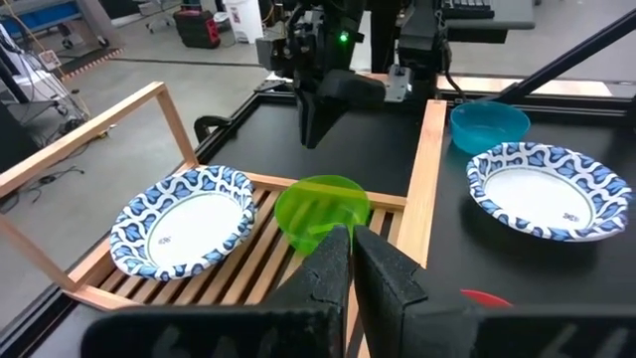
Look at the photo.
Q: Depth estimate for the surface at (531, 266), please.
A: 37 centimetres
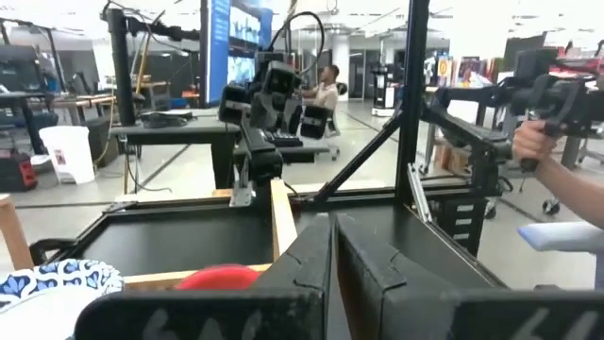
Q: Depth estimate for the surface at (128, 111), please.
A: 113 centimetres
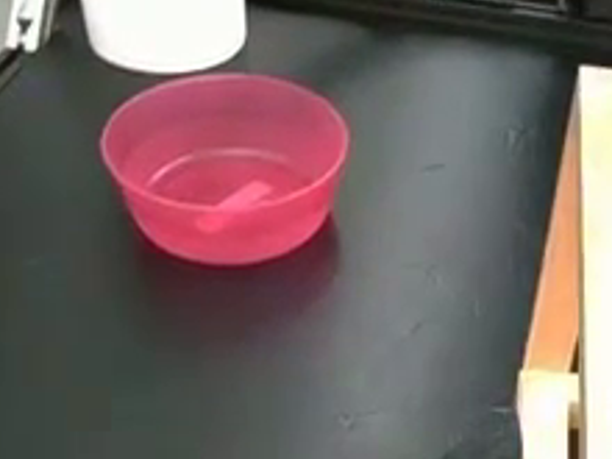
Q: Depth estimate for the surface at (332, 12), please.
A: 70 centimetres
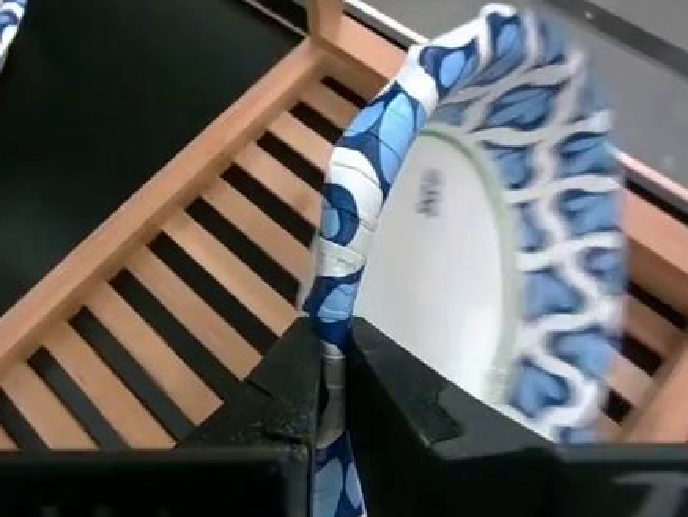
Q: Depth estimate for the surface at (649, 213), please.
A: 24 centimetres
